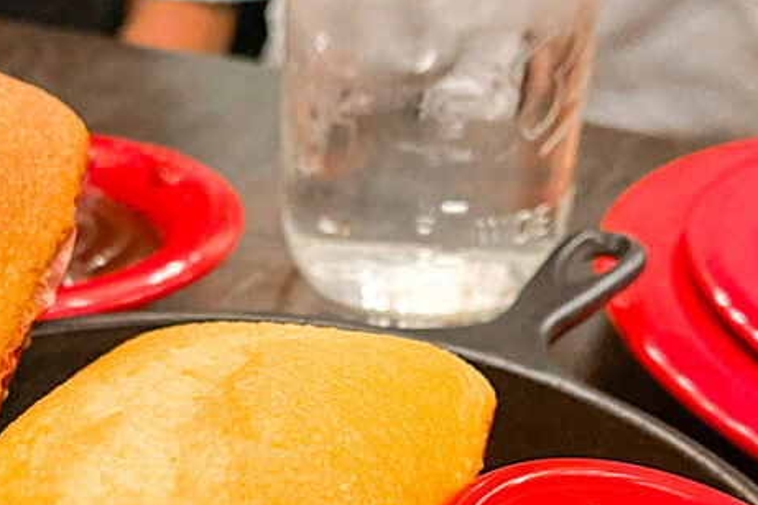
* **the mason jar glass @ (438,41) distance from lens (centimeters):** 39.7
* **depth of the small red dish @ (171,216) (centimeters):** 41.6
